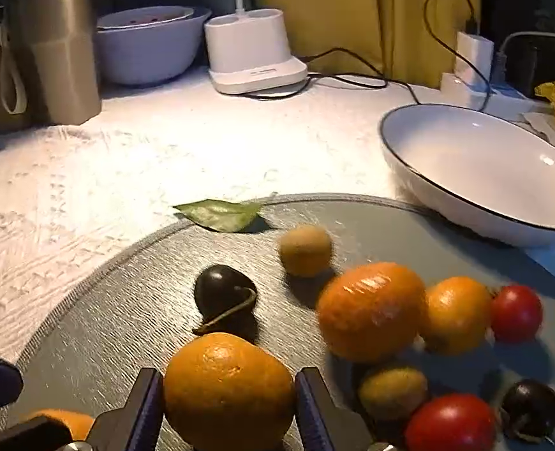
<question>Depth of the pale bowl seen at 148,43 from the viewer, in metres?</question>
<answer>0.368</answer>
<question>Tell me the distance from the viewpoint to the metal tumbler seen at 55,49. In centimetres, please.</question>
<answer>29.5</answer>
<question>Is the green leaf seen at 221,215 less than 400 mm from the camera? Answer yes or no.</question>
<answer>Yes.</answer>
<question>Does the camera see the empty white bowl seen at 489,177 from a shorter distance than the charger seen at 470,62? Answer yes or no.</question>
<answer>Yes.</answer>
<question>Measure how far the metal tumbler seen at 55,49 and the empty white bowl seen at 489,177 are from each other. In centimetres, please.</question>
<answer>38.2</answer>
